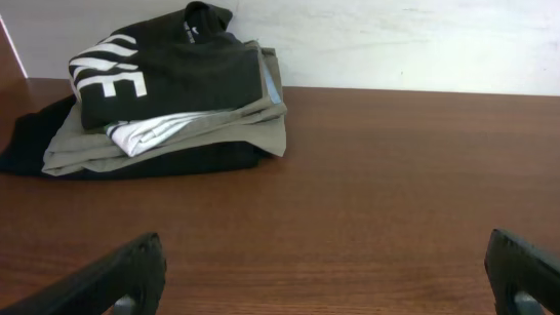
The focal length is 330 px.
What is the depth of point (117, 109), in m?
0.374
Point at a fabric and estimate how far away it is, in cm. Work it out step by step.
Position in the image: (170, 67)
Opposite edges: (69, 76), (257, 49)
Apparent span = sqrt((257 - 69)**2 + (76 - 49)**2) = 190 px
True span ~ 23.4 cm
Depth = focal length * true span / apparent span = 330 * 23.4 / 190 = 40.6 cm
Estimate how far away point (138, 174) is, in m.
0.376
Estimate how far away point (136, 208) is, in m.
0.342
